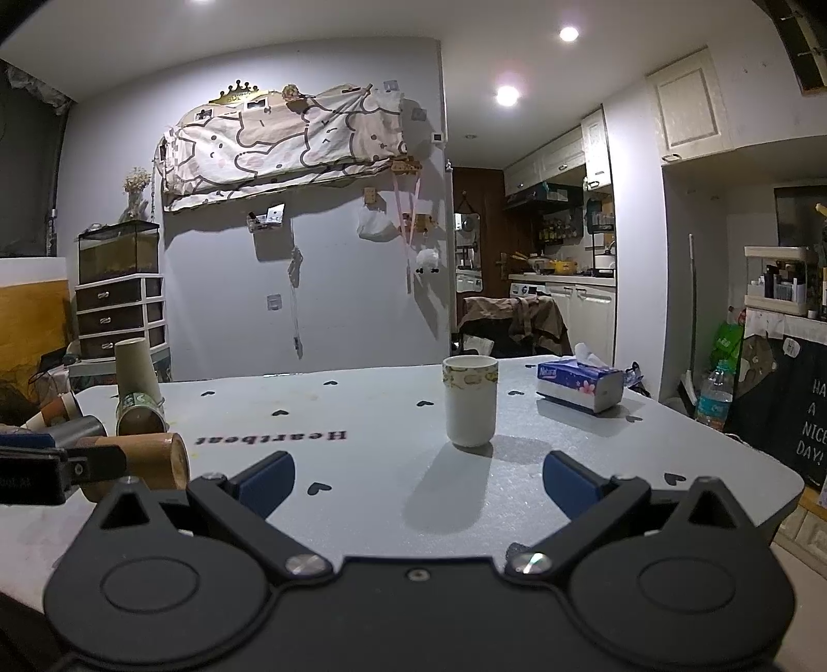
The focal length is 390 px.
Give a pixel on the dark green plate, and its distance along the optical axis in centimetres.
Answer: There isn't a dark green plate in this view.
I'm about to grab the white cup at pixel x=470, y=400. How wide is it in centimetres?
Answer: Looks like 6.1 centimeters.
